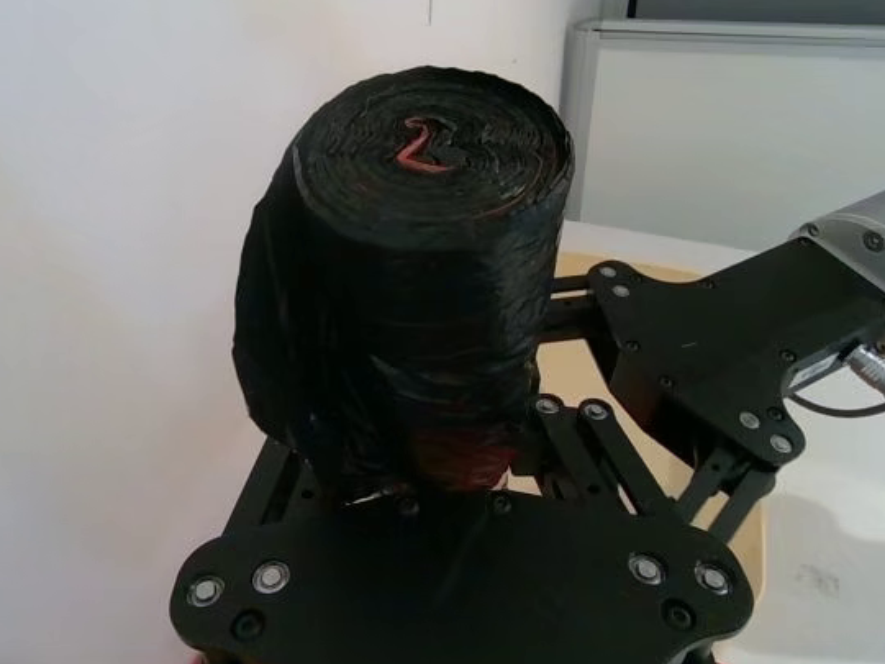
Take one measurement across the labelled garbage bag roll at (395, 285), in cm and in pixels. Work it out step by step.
Real span ~ 7.8 cm
Edges: (361, 493), (431, 68)
Apparent span = sqrt((431 - 361)**2 + (493 - 68)**2) = 431 px
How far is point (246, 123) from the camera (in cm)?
33.9
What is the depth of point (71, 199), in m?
0.24
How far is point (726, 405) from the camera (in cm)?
18.8
